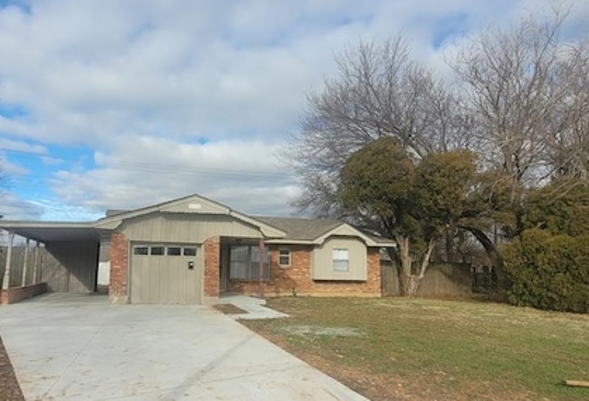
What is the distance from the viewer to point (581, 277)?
19409mm

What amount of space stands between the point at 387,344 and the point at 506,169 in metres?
16.7

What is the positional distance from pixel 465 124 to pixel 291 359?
2153cm

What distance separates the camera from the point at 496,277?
26.7m

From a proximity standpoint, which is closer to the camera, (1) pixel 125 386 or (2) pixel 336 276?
(1) pixel 125 386

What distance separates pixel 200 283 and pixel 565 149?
1585cm

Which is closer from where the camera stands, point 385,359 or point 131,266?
point 385,359

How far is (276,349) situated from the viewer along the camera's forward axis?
8951mm

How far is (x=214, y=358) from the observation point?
27.1 feet

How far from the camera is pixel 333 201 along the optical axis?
2862 centimetres

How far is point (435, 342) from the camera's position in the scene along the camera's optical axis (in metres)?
10.4

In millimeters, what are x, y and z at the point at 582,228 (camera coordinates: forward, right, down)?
(20480, 10390, 990)

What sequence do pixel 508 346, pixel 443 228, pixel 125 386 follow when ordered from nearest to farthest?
pixel 125 386 → pixel 508 346 → pixel 443 228

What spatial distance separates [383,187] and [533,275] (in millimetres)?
7089

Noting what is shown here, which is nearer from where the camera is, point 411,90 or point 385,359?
point 385,359

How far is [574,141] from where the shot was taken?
22.7m

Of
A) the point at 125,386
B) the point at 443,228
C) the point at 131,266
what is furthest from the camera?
the point at 443,228

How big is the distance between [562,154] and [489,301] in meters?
6.84

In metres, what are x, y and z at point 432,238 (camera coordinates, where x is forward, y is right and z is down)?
(26.03, 6.40, 1.75)

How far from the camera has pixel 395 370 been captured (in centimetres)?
764

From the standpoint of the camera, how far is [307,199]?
102ft

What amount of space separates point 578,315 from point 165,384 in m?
15.6

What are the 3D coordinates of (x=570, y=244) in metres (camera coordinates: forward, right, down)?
(19.83, 9.62, 1.50)
